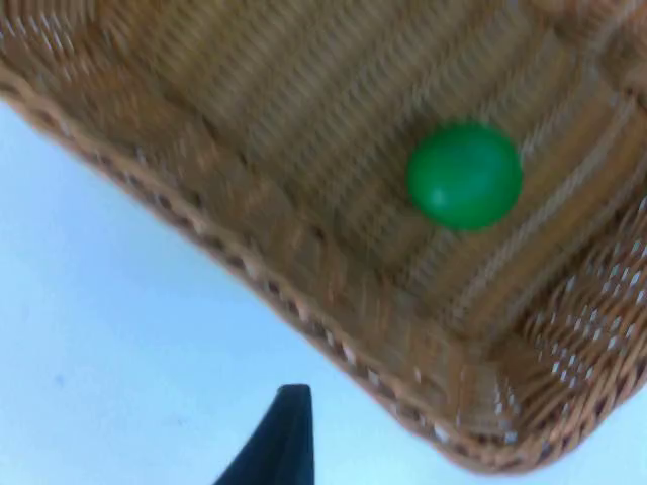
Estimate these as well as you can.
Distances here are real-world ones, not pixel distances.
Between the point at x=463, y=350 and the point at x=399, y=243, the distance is 5.3 cm.
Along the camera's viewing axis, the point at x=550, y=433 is 21.5 cm out.
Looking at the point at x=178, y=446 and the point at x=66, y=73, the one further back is the point at x=178, y=446.
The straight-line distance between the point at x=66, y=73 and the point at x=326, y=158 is 10.4 cm.
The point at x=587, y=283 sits 25.5 cm from the camera.
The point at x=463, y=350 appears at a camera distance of 26.6 cm.
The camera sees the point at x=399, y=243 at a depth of 26.6 cm.
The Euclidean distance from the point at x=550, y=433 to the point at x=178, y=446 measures 16.7 cm.
